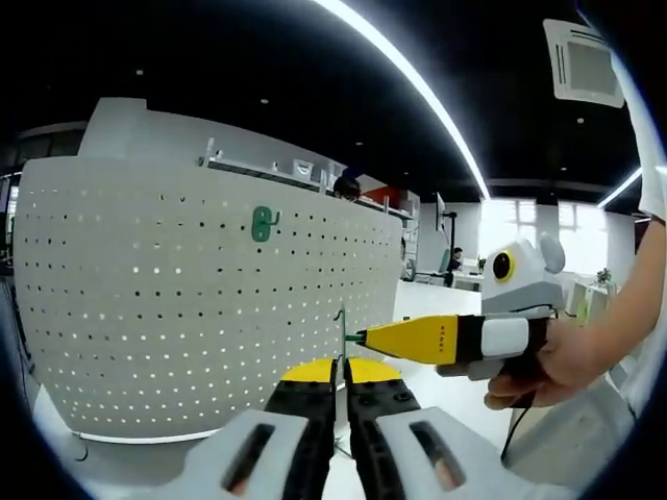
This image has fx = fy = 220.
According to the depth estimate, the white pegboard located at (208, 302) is 22.2cm from the camera.
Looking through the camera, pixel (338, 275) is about 36.9cm away.
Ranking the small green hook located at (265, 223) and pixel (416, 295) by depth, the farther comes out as pixel (416, 295).
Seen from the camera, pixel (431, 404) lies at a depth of 33.7cm.
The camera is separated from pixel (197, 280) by 21.1cm.
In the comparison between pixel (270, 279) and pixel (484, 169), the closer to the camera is pixel (270, 279).
